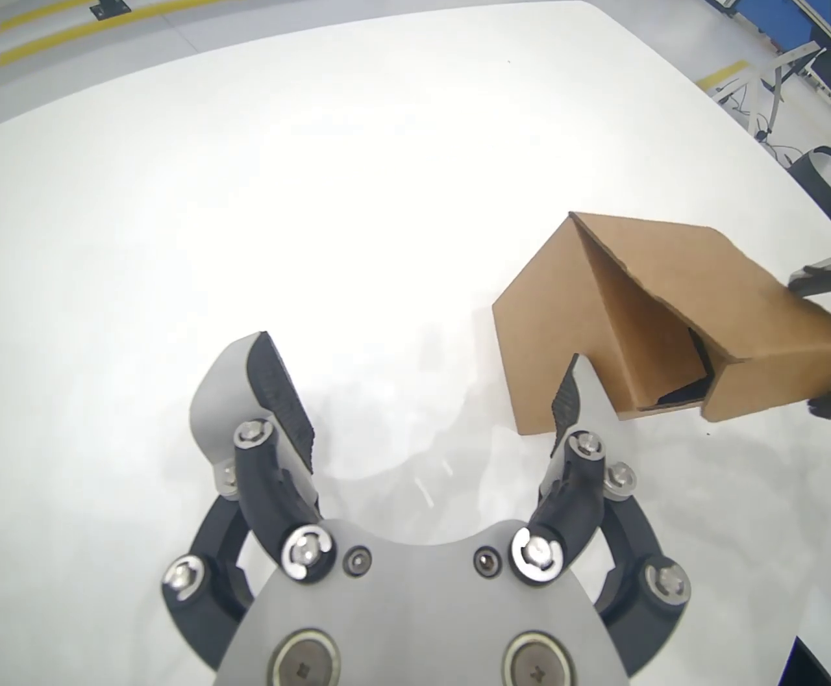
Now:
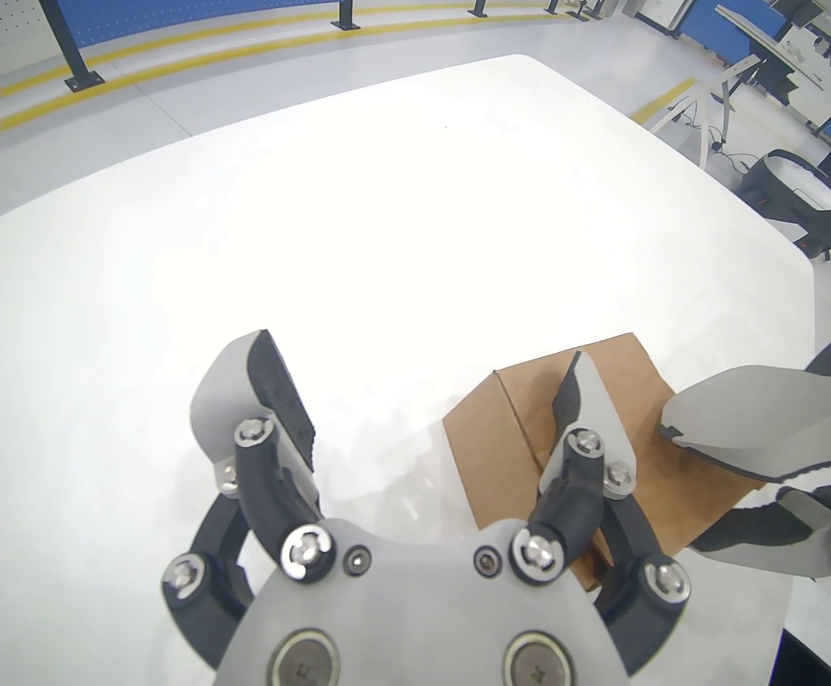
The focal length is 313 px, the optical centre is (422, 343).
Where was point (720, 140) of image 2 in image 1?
[766, 130]
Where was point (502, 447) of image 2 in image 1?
hidden
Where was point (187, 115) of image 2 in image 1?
[215, 48]
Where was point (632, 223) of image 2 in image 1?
[691, 186]
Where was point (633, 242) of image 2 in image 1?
[690, 206]
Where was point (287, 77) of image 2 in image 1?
[320, 14]
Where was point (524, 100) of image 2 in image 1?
[586, 46]
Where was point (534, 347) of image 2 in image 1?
hidden
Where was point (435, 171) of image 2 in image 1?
[493, 105]
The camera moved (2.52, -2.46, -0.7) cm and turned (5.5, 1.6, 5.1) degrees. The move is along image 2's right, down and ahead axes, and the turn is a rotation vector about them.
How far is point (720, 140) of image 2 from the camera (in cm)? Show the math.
In image 1: (766, 130)
Lens distortion: too large to triangulate
Estimated depth ≈ 221.9 cm
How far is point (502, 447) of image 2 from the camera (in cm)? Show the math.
In image 1: hidden, so can't triangulate
Estimated depth ≈ 13.7 cm
